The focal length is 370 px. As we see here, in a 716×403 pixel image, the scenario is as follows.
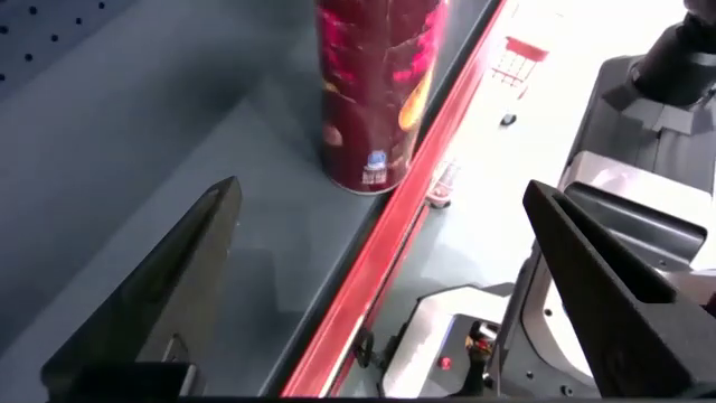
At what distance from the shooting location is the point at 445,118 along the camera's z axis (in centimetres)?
30.4

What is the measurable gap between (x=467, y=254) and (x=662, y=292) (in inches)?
47.24

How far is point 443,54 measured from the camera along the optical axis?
0.332m

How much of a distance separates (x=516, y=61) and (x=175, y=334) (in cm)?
78.3

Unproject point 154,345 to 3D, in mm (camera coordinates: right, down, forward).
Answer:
(-40, 27, 71)

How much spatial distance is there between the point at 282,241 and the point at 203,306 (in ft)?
0.490

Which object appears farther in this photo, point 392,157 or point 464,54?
point 464,54

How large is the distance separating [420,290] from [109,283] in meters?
1.023

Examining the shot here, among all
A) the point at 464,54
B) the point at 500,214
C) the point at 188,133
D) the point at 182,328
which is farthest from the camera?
the point at 500,214

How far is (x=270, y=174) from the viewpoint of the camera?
10.48 inches

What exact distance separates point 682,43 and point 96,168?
593mm

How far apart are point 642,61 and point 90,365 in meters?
0.608

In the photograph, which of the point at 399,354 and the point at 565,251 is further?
the point at 399,354

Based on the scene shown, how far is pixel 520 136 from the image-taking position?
5.051ft

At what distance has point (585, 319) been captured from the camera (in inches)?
3.79

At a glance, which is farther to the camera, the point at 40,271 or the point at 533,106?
the point at 533,106

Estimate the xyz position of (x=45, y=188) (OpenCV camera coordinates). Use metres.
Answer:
(-0.214, -0.014, 0.249)

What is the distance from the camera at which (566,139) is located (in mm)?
1546

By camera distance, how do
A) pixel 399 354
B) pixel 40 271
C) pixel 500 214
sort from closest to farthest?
pixel 40 271, pixel 399 354, pixel 500 214

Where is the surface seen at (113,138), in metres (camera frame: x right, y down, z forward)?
(-0.182, -0.052, 0.271)

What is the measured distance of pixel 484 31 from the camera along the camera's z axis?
35.2cm

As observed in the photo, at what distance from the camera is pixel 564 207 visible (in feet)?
0.375

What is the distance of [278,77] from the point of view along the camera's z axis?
1.014ft
